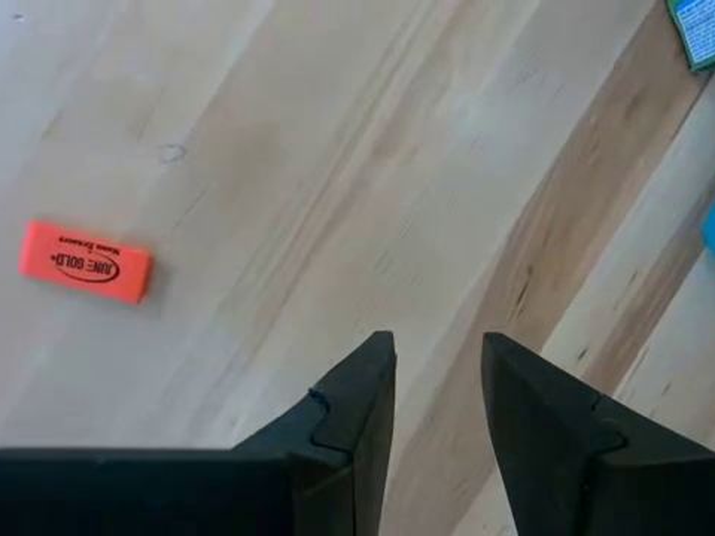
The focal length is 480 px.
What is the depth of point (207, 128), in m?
0.197
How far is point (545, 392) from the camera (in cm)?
7.5
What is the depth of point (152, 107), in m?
0.193
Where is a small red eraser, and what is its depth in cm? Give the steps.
Location: (73, 259)
Edges: (22, 245), (147, 279)
Size in the image = √((147 − 22)² + (279 − 245)²) = 130 px
Real size ≈ 4.9 cm
Depth = focal length × real size ÷ size in the image = 480 × 4.9 ÷ 130 = 18.1 cm
